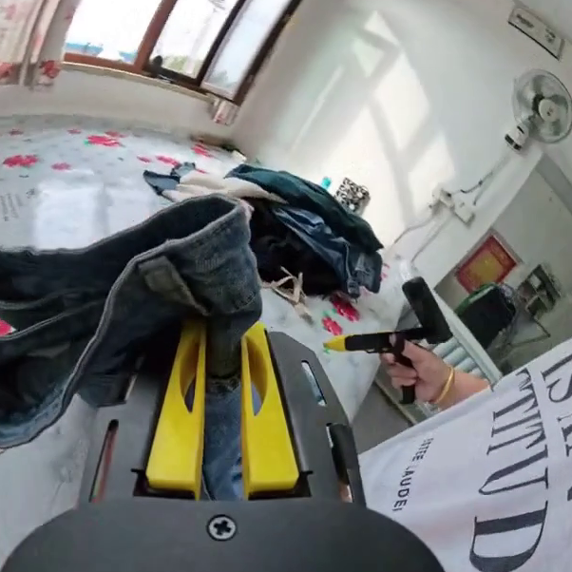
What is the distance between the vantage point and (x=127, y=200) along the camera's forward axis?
0.89 meters

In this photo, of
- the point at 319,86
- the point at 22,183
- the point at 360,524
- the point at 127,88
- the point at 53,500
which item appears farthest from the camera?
the point at 319,86

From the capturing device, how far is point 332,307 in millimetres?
1073

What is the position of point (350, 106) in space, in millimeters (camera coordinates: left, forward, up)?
(-597, 2003, 1495)

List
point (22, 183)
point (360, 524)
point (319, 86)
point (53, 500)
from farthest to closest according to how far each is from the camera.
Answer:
point (319, 86) → point (22, 183) → point (53, 500) → point (360, 524)

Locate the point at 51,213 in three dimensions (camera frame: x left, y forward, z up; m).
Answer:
(0.714, 0.616, 0.261)

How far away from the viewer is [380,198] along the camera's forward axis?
2197 millimetres

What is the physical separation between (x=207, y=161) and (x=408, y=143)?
157.3cm

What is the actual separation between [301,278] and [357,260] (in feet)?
1.00

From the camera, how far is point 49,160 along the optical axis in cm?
83.2

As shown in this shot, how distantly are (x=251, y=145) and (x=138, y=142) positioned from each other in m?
1.23

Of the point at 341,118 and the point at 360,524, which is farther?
the point at 341,118

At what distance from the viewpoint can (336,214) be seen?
3.677 ft

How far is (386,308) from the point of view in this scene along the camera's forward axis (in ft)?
4.70

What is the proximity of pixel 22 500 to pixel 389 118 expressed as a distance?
2.70m

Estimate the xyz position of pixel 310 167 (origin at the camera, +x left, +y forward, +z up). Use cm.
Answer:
(-24.8, 234.5, 106.6)

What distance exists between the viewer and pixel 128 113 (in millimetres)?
1630

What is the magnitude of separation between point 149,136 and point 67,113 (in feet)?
2.15

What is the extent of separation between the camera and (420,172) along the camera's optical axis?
77.66 inches

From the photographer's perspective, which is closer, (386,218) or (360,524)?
(360,524)

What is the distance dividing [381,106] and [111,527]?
2.54m

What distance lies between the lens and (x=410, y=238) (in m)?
2.21

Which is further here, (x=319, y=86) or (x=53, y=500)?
(x=319, y=86)
